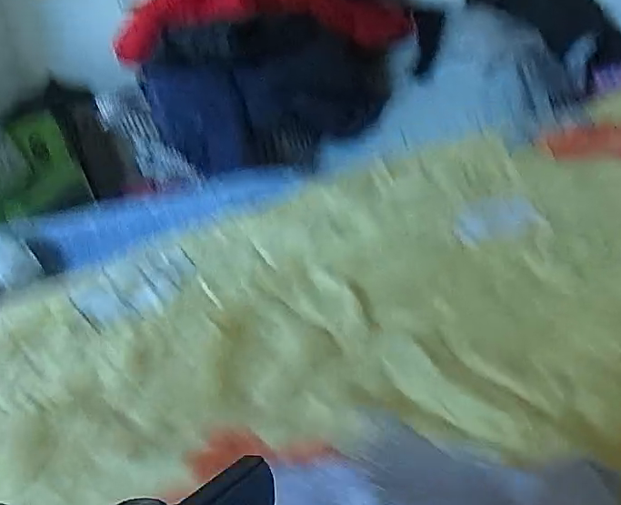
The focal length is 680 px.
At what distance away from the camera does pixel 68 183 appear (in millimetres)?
2131

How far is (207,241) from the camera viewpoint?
1.905 ft

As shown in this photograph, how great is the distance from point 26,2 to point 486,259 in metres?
2.623

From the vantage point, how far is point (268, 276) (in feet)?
1.568

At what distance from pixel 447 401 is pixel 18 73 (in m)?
2.734

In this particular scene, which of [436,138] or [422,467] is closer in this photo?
[422,467]

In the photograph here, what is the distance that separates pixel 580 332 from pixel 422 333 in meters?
0.083

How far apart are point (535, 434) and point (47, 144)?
7.299 ft

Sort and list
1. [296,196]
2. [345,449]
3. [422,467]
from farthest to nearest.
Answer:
[296,196] > [345,449] > [422,467]

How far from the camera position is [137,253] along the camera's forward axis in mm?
614

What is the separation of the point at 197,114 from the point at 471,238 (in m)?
1.079

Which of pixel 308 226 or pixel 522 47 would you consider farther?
pixel 522 47

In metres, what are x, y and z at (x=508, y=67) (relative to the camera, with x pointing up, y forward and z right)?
(0.427, 1.467, 0.436)

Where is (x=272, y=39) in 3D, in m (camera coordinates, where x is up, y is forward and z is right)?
(0.445, 1.390, -0.093)

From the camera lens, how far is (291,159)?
1.459m

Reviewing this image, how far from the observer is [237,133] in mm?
1398

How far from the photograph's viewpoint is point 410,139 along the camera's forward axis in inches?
59.40

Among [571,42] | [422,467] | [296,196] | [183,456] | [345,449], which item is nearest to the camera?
[422,467]

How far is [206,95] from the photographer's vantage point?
1.414 meters

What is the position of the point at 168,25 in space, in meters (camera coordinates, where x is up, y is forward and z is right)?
(0.518, 1.492, -0.343)

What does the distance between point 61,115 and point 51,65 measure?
355 millimetres

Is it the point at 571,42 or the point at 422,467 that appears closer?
the point at 422,467

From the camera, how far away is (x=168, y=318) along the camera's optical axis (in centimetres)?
46.7
